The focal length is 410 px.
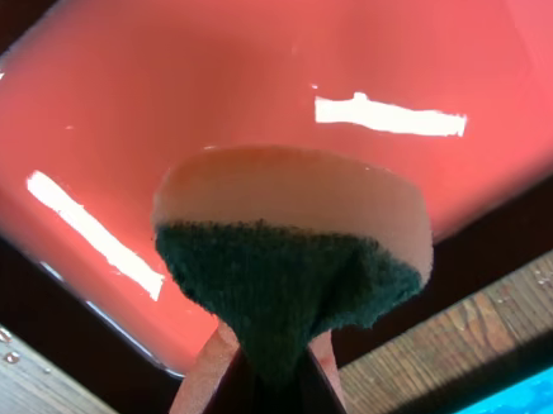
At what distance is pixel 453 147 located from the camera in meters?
0.175

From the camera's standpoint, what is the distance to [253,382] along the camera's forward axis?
2.82 inches

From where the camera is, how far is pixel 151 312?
0.679ft

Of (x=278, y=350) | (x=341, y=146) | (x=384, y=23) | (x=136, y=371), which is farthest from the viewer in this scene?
(x=136, y=371)

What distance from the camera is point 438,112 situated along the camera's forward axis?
16.9 cm

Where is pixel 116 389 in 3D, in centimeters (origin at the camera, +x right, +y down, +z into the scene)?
(-7.5, 8.5, 18.8)

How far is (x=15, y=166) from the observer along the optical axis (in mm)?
171

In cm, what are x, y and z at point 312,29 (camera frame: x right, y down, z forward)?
(1.3, -6.6, 15.4)

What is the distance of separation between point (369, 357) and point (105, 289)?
0.148 meters

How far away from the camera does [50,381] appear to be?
232 mm

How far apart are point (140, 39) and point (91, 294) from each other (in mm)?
122

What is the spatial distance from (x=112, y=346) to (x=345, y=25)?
18.0cm

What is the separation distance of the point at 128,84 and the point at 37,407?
204mm

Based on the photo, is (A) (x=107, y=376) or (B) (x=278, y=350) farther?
(A) (x=107, y=376)

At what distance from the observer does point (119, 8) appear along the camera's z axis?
0.486 feet

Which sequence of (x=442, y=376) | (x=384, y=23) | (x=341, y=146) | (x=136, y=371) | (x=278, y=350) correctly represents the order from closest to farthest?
1. (x=278, y=350)
2. (x=384, y=23)
3. (x=341, y=146)
4. (x=136, y=371)
5. (x=442, y=376)

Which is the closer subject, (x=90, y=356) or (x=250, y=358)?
(x=250, y=358)

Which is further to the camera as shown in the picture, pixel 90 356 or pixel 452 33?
pixel 90 356

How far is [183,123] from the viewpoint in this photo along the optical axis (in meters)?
0.168

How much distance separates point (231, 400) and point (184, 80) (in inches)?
5.04

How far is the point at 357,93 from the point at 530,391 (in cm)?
21.3

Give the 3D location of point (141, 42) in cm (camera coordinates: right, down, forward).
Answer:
(-5.0, -6.1, 15.4)

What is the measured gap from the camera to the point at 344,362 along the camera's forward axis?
179mm
